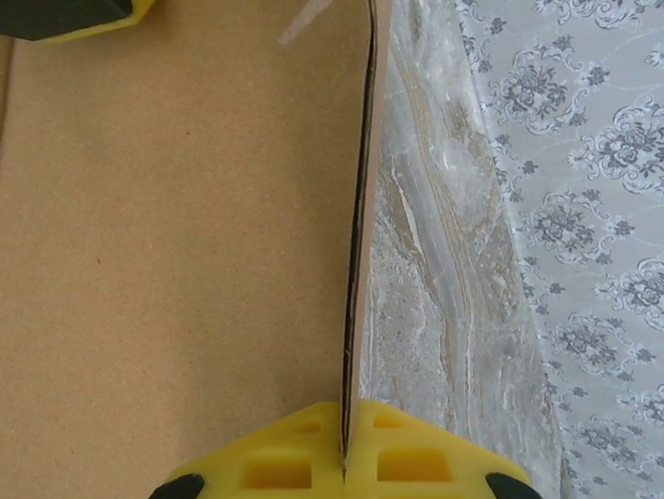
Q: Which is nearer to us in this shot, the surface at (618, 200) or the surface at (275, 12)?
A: The surface at (275, 12)
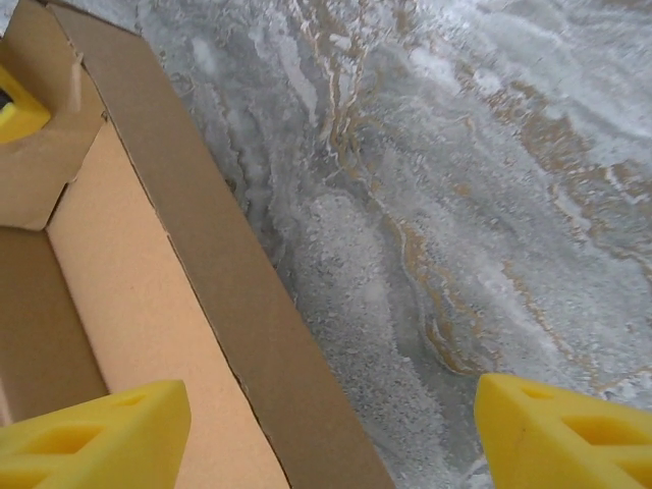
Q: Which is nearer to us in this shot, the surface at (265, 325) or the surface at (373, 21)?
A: The surface at (265, 325)
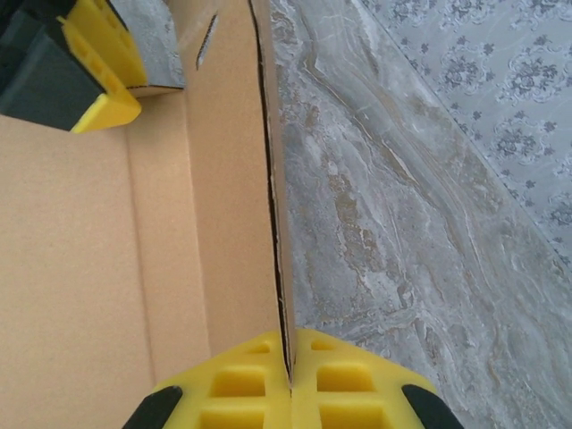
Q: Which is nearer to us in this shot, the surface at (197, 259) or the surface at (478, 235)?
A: The surface at (197, 259)
